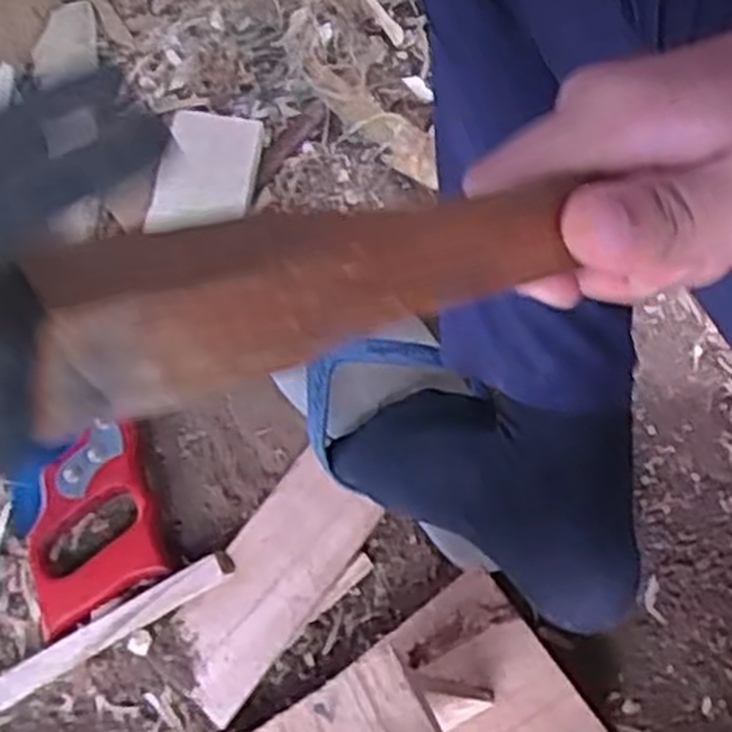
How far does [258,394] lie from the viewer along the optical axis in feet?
2.278

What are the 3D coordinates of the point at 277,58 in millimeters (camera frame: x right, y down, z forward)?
(-77, -266, 802)

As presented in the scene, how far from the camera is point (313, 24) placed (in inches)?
30.45

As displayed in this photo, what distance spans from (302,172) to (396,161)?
0.268ft

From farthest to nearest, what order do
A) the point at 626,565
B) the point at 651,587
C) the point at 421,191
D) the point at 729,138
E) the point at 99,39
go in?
the point at 99,39
the point at 421,191
the point at 651,587
the point at 626,565
the point at 729,138

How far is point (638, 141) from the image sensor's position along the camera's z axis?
0.720ft

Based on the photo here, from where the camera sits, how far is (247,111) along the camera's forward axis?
79.1 centimetres

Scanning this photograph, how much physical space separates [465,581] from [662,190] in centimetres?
39.2

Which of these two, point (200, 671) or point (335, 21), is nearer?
point (200, 671)

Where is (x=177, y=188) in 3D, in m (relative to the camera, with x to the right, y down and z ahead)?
(-0.146, -0.139, 0.738)

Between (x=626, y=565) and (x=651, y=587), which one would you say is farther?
(x=651, y=587)

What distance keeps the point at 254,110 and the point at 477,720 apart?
0.509 meters

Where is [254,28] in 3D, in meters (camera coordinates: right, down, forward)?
(-0.100, -0.301, 0.829)

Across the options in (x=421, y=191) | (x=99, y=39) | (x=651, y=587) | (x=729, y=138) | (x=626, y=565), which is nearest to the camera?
(x=729, y=138)

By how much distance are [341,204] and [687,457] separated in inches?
13.13

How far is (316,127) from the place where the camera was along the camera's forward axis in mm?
782

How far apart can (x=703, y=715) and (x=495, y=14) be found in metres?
0.411

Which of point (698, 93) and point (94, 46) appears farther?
point (94, 46)

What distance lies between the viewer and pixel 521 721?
1.739ft

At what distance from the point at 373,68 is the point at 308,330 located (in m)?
0.662

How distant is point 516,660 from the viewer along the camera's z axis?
0.542 metres

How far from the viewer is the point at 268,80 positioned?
79.9 cm

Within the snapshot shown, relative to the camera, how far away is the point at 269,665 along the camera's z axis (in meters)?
0.622
